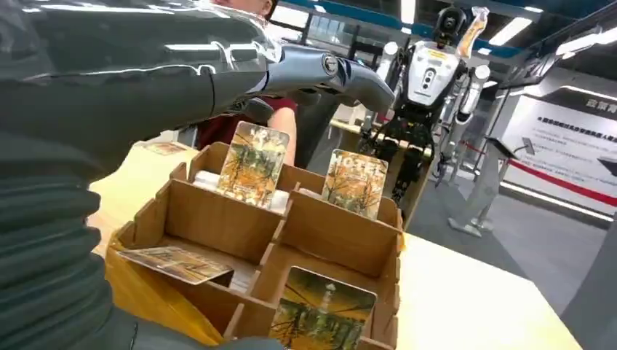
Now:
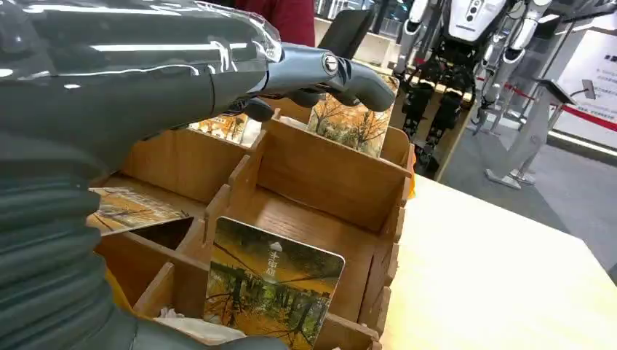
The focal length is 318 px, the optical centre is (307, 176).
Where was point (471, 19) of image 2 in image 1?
[426, 87]
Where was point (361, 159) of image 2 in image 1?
[364, 222]
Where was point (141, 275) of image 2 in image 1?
[217, 314]
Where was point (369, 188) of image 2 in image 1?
[370, 243]
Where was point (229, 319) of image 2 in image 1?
[287, 341]
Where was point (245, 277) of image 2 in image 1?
[305, 309]
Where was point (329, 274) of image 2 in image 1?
[366, 306]
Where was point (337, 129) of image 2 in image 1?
[344, 198]
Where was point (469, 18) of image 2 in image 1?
[425, 86]
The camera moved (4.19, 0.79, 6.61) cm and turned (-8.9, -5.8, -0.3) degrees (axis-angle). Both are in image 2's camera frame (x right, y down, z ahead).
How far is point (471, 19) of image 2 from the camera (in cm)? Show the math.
In image 1: (426, 87)
Lens distortion: small
With the camera's turn undone = (426, 87) rotated by (8.9, 5.8, 0.3) degrees = (474, 26)
Parallax in y = 26 - 19 = 7 px, too small to triangulate
Depth by eye ~ 157.3 cm
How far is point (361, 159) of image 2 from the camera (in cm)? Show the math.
In image 1: (364, 222)
Lens distortion: small
With the camera's turn undone = (364, 222) rotated by (8.9, 5.8, 0.3) degrees = (397, 173)
Parallax in x = 397 - 361 = 36 px
Pixels from centre = 397 - 307 = 90 px
Depth = (focal length * move right - pixels from centre * move ahead) / parallax = (318 * 4.19 - 90 * 6.61) / 36 = (1332.42 - 594.9) / 36 = 737.52 / 36 = 20.5 cm
